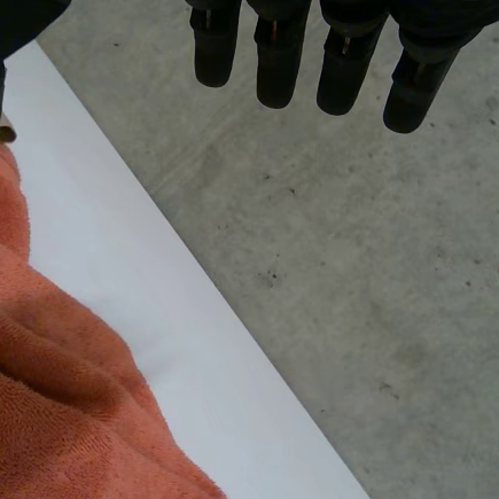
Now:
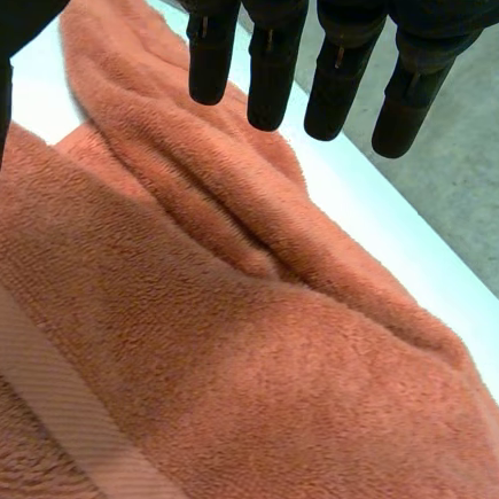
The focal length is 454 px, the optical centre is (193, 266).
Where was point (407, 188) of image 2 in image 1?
[182, 228]
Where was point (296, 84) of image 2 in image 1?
[92, 117]
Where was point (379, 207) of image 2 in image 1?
[149, 244]
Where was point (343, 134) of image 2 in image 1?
[131, 171]
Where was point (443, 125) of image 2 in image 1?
[211, 175]
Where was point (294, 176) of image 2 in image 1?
[16, 222]
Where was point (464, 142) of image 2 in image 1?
[226, 192]
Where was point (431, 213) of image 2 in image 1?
[201, 252]
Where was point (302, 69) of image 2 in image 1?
[98, 104]
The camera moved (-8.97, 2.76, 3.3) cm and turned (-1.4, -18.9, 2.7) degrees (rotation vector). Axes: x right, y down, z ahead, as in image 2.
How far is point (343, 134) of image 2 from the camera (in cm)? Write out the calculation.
Same point in image 1: (131, 171)
Lens distortion: small
With the camera's turn undone = (131, 171) rotated by (1.4, 18.9, -2.7) degrees = (277, 158)
Disparity in x = 277 − 343 = -66 px
Pixels from centre = 277 − 193 = 84 px
Depth = (focal length × move right − pixels from centre × move ahead) / disparity = (454 × (-8.97) − 84 × 3.3) / (-66) = (-4072.38 − 277.2) / (-66) = -4349.58 / (-66) = 65.9 cm
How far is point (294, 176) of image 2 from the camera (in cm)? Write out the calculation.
Same point in image 1: (16, 222)
Lens distortion: small
With the camera's turn undone = (16, 222) rotated by (1.4, 18.9, -2.7) degrees = (172, 219)
Disparity in x = 172 − 294 = -122 px
Pixels from centre = 172 − 193 = -21 px
Depth = (focal length × move right − pixels from centre × move ahead) / disparity = (454 × (-8.97) − (-21) × 3.3) / (-122) = (-4072.38 − (-69.3)) / (-122) = -4003.08 / (-122) = 32.8 cm
